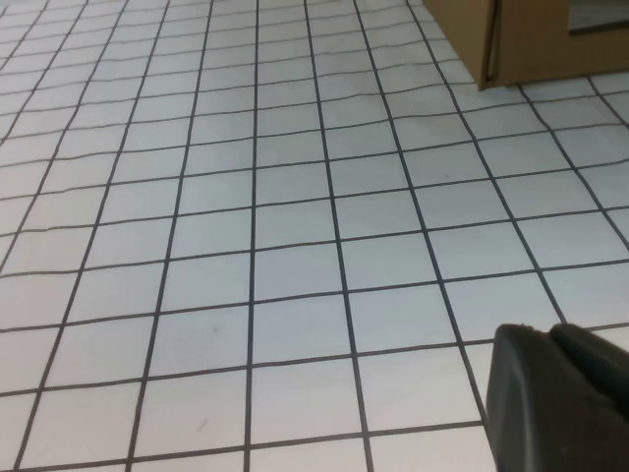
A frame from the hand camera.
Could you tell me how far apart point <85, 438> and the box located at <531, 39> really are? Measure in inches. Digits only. 14.1
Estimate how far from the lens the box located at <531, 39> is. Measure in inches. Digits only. 15.8
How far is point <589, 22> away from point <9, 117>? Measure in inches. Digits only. 17.3
